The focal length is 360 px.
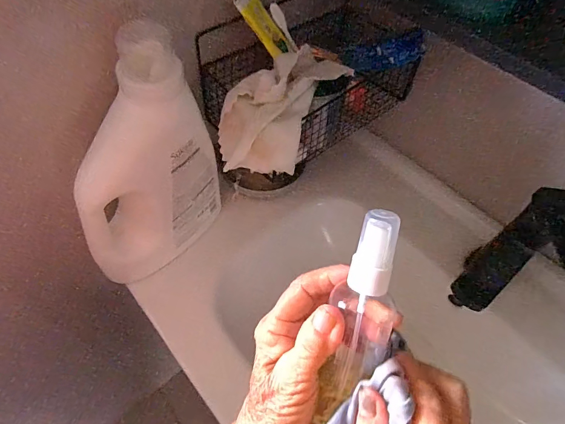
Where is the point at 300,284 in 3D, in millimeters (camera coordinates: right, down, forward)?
(12, 47, 239)

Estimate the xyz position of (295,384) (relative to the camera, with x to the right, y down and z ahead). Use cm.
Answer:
(0.7, 10.0, 21.2)

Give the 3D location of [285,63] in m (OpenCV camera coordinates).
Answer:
(0.003, -0.167, 0.410)

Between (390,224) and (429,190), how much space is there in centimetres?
43.0

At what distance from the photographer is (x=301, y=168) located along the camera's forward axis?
1.808 ft

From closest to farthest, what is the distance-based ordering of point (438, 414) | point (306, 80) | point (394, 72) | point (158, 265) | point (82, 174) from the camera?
1. point (438, 414)
2. point (82, 174)
3. point (306, 80)
4. point (158, 265)
5. point (394, 72)

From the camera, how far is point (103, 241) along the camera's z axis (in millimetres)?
429

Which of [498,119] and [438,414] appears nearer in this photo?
[438,414]

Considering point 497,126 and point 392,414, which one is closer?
point 392,414

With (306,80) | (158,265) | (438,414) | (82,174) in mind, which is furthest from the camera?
(158,265)

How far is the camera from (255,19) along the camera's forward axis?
41.6 cm

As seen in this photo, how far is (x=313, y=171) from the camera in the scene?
1.844 ft

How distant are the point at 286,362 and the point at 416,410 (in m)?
0.075

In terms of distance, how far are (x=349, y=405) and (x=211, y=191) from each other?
0.352m

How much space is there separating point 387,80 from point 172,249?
39.9cm

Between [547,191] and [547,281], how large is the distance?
160 mm

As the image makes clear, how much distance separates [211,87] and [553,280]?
53.1 cm

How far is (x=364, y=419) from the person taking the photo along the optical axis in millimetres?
203

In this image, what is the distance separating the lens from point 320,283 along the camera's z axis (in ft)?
0.767

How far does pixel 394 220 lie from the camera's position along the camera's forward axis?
0.644ft

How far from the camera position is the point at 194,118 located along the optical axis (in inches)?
15.54

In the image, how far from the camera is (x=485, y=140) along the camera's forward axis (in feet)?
1.775
